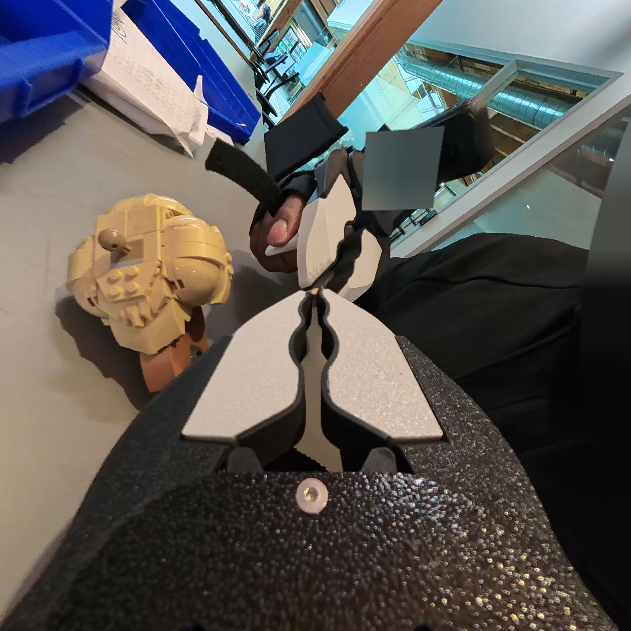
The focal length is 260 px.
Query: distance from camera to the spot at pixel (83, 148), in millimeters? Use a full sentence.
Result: From the viewpoint of this photo, the spot at pixel (83, 148) is 212 millimeters away.
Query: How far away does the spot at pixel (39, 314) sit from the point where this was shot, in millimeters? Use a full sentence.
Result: In this image, the depth of the spot at pixel (39, 314) is roughly 131 millimeters.
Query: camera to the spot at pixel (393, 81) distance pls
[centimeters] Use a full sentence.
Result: In camera coordinates, the spot at pixel (393, 81) has a depth of 419.1 centimeters.
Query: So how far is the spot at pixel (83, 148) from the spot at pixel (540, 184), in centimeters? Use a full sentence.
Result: The vector from the spot at pixel (83, 148) to the spot at pixel (540, 184) has a length of 245.9 centimeters.
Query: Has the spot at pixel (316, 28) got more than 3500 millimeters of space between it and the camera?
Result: Yep.
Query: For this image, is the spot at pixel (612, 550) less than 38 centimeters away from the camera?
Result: Yep.
